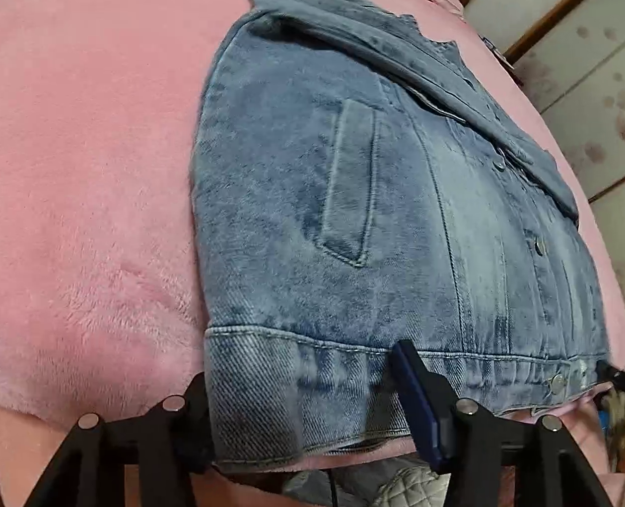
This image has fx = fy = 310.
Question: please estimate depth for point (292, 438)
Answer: about 7.1 cm

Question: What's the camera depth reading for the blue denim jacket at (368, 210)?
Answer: about 14.1 cm

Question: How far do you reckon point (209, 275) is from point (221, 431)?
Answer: about 4.5 cm

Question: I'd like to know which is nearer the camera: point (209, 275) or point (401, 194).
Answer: point (209, 275)

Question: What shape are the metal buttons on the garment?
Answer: The metal buttons are round.

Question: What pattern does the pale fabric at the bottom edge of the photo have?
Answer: A quilted diamond pattern

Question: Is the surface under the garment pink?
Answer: Yes, it is pink.

